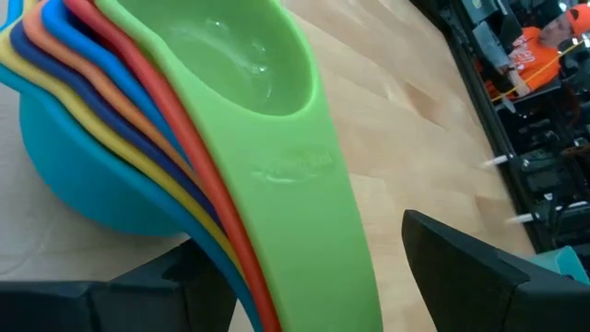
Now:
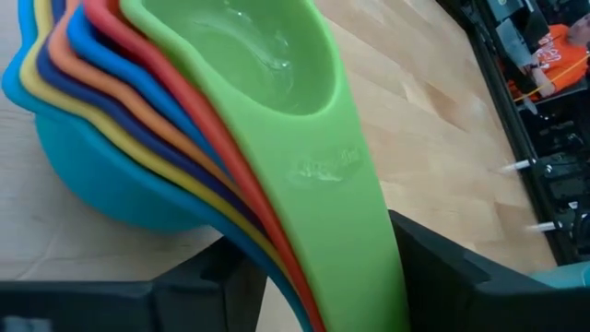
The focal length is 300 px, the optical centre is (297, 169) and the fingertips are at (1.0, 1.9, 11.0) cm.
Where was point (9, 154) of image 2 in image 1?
[1, 152]
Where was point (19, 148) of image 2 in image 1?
[10, 146]
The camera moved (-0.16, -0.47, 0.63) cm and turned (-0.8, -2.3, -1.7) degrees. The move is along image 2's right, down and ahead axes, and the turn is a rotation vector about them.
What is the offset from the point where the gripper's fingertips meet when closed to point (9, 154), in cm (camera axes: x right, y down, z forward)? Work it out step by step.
In image 1: (1, 152)
Lens distortion: small
Corrected for the turn = (1, 152) rotated by (0.8, 2.3, 1.7) degrees = (24, 140)
Parallax in x = 24 - 9 = 15 px
Pixels from centre = 24 - 297 = -273 px
Depth = (focal length * move right - pixels from centre * move ahead) / parallax = (300 * (-0.16) - (-273) * 0.63) / 15 = (-48 - (-171.99)) / 15 = 123.99 / 15 = 8.3 cm
Right of the camera ≈ -8.1 cm
Down from the camera ≈ -0.4 cm
Offset = (right, down, depth) - fingertips = (-8.1, -0.4, 8.3) - (1.0, 1.9, 11.0) = (-9.1, -2.3, -2.7) cm
Between the fingers? no
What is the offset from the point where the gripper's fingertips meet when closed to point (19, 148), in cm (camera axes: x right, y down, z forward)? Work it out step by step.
In image 1: (10, 146)
Lens distortion: small
Corrected for the turn = (10, 146) rotated by (0.8, 2.3, 1.7) degrees = (33, 135)
Parallax in x = 33 - 19 = 14 px
Pixels from centre = 33 - 297 = -264 px
Depth = (focal length * move right - pixels from centre * move ahead) / parallax = (300 * (-0.16) - (-264) * 0.63) / 14 = (-48 - (-166.32)) / 14 = 118.32 / 14 = 8.5 cm
Right of the camera = (x - centre x) * depth / focal length = (19 - 297) * 8.5 / 300 = -7.9 cm
Down from the camera = (y - centre y) * depth / focal length = (148 - 169) * 8.5 / 300 = -0.6 cm
Offset = (right, down, depth) - fingertips = (-7.9, -0.6, 8.5) - (1.0, 1.9, 11.0) = (-8.9, -2.5, -2.5) cm
Between the fingers? no
